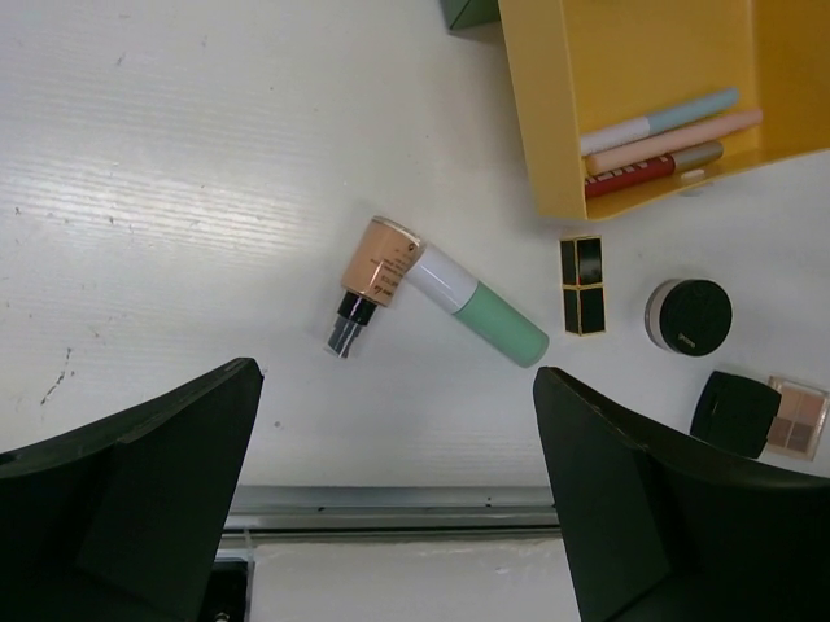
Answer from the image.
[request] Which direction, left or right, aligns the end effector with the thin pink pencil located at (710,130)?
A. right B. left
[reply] A
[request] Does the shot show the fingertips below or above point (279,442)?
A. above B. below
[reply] A
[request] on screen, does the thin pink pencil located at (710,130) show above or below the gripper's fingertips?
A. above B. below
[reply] A
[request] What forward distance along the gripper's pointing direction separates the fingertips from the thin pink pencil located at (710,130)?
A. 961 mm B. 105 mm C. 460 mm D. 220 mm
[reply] D
